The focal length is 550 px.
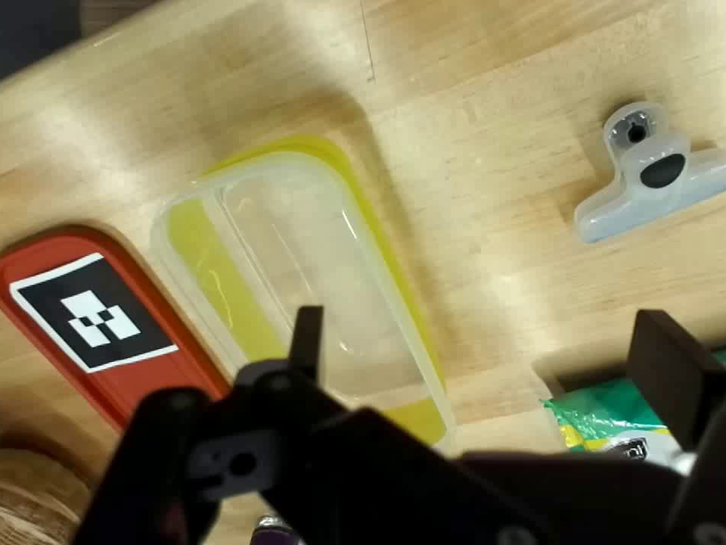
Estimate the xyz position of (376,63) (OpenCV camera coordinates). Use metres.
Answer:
(0.008, -0.114, 0.303)

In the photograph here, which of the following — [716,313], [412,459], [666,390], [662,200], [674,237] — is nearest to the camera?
[412,459]

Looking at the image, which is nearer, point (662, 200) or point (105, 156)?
point (662, 200)

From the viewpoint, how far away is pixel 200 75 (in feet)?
1.04

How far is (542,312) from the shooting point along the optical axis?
1.254 ft

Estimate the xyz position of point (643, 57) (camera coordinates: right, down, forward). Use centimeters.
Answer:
(14.6, -11.2, 28.5)

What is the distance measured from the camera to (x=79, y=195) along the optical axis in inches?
14.59

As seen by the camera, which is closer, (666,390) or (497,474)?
(497,474)

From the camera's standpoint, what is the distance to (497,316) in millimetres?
388

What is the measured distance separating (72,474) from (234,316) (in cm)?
30.3

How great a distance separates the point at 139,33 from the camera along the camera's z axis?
0.31m

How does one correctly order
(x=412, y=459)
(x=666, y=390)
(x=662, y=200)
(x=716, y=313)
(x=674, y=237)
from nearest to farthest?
(x=412, y=459)
(x=666, y=390)
(x=662, y=200)
(x=674, y=237)
(x=716, y=313)

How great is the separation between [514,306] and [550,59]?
0.16m

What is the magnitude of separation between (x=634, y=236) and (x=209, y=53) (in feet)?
0.90

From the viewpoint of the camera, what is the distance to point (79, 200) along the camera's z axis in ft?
1.22

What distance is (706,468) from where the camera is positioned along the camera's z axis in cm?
8.3

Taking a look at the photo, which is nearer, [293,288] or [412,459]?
[412,459]

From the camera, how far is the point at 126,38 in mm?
311

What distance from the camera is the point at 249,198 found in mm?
355

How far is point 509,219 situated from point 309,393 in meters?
0.26

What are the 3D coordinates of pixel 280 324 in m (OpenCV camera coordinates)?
(-0.060, 0.038, 0.409)

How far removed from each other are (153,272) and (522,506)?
0.37m

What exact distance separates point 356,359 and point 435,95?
204 millimetres
